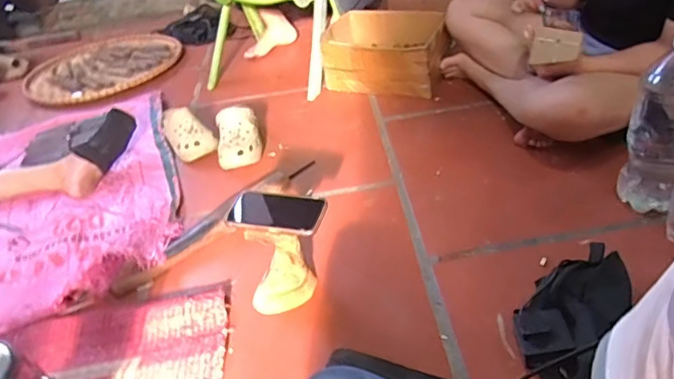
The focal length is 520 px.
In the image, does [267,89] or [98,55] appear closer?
[267,89]

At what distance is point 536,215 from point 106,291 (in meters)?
0.817

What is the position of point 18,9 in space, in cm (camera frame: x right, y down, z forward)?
(-123.5, -70.2, 208.0)

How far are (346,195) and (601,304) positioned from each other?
1.830ft

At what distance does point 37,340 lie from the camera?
894mm

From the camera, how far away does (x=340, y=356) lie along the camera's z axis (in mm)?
765

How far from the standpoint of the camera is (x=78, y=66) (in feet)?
5.828

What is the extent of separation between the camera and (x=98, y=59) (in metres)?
1.793

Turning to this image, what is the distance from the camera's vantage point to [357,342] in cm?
83.0

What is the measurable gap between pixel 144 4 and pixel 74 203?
48.28 inches

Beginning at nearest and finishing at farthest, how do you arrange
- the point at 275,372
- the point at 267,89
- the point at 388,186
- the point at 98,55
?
the point at 275,372, the point at 388,186, the point at 267,89, the point at 98,55

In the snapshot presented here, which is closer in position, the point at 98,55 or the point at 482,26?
the point at 482,26

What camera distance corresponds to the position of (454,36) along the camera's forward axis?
134.6cm

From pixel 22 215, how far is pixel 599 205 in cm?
121.4

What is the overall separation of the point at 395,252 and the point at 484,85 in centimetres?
60.2

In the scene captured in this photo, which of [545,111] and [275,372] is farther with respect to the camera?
[545,111]

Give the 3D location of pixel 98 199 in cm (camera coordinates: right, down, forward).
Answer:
(-52.3, 2.2, 117.4)

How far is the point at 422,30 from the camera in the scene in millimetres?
1493

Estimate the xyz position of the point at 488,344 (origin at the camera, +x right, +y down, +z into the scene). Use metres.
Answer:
(0.232, 0.236, 0.778)

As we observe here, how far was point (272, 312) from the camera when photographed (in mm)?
895

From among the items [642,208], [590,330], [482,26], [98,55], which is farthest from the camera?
[98,55]

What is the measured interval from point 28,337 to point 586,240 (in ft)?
3.180

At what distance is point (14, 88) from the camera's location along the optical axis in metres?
1.707
